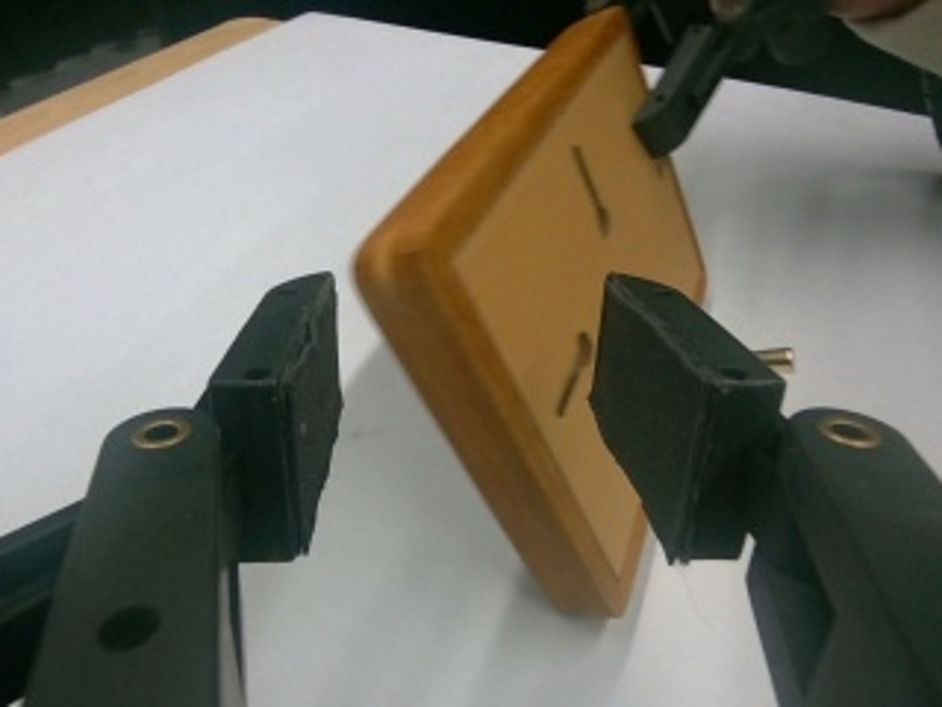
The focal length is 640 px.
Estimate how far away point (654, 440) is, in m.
0.090
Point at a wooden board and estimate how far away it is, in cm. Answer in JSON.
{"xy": [543, 340], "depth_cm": 15.3}
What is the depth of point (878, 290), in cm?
29.4
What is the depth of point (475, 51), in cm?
51.5
